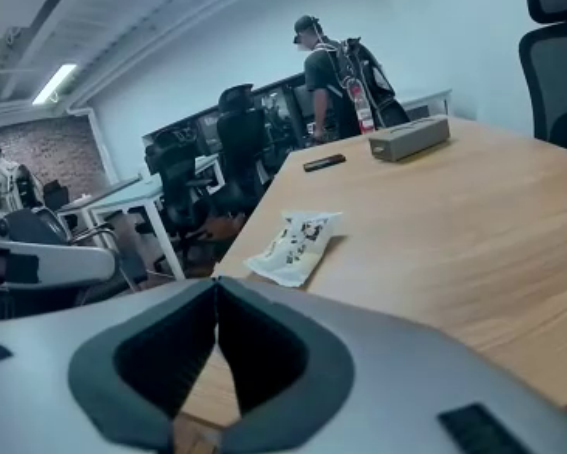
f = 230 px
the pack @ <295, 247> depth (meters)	0.4
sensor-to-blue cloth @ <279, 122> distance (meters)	Can't see any blue cloth.
